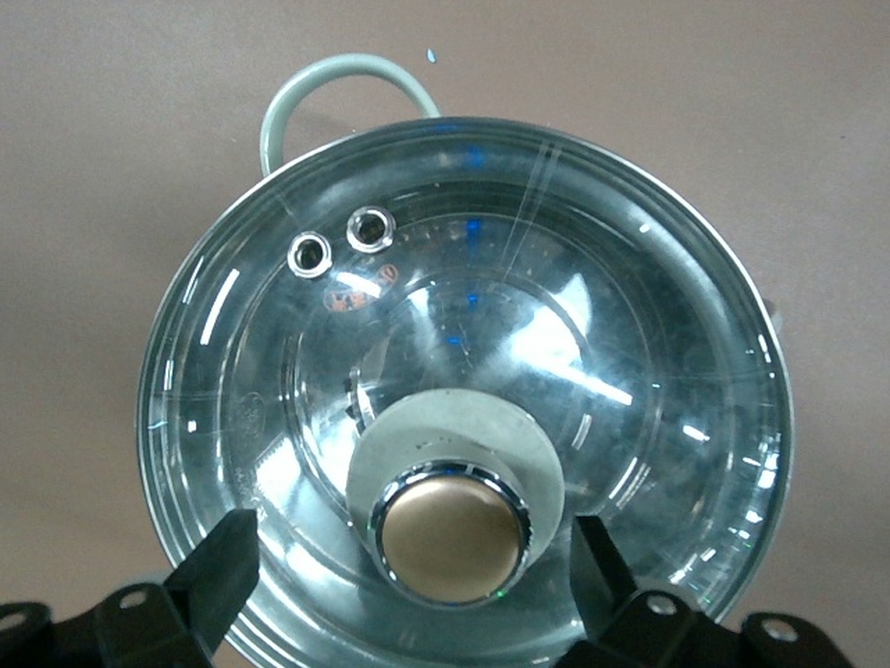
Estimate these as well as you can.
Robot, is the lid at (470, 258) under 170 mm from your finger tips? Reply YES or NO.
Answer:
YES.
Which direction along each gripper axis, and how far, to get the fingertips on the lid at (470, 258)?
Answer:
Right 19 mm, up 90 mm, forward 59 mm.
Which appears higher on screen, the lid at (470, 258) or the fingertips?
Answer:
The lid at (470, 258).
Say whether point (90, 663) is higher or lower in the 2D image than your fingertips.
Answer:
Lower.
